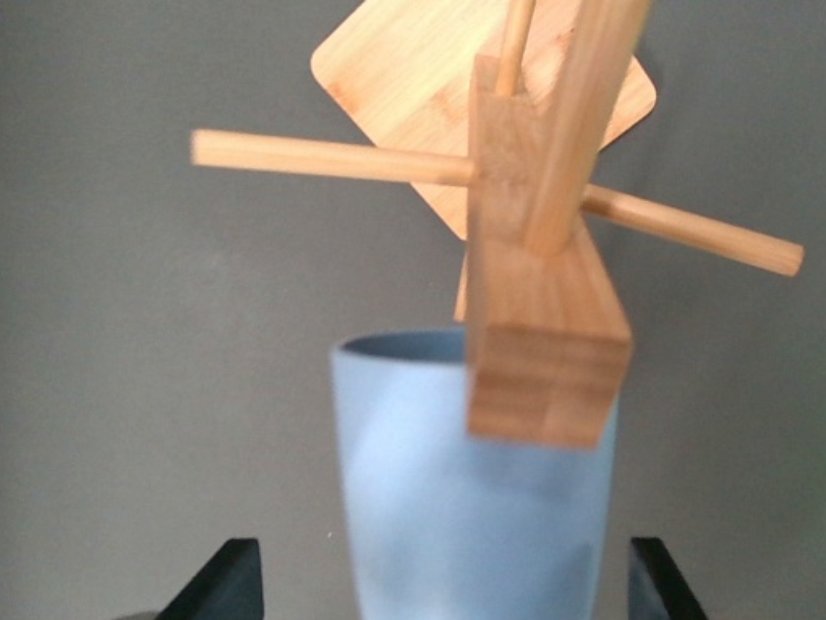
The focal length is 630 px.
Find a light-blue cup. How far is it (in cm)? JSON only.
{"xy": [475, 535], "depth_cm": 14.8}
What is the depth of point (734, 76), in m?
0.394
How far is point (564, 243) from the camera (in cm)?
12.7
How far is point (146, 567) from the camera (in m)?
0.635
